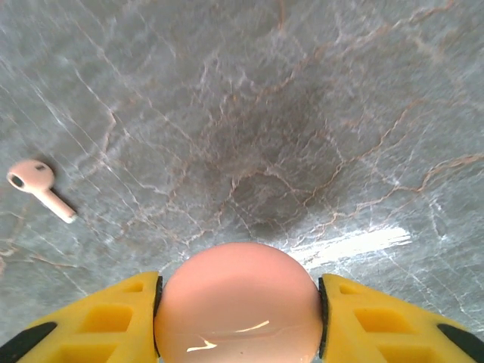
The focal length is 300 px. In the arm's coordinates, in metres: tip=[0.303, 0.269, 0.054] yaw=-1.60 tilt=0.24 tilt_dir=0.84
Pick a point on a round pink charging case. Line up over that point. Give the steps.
Round pink charging case: at (237, 299)
Spot straight below the gripper: (246, 290)
Offset right in the image: about 0.002 m
Offset up in the image: about 0.012 m (as if seen from straight overhead; perspective puts the point's pixel below the landing spot)
Image right, in the arm's axes = (cos(yaw), sin(yaw)) = (cos(-1.60), sin(-1.60)) = (-0.029, -1.000)
Image up, in the arm's axes = (-sin(yaw), cos(yaw)) = (1.000, -0.029)
Move = offset right * image right + offset up * image up = 0.002 * (-0.029, -1.000) + 0.012 * (1.000, -0.029) = (0.012, -0.002) m
Goal = tip + move = (0.303, 0.269) + (0.012, -0.002) = (0.315, 0.267) m
Length of the move = sqrt(0.012^2 + (-0.002)^2) = 0.012 m
Lined up already (within 0.02 m)? 0.012 < 0.02, so yes
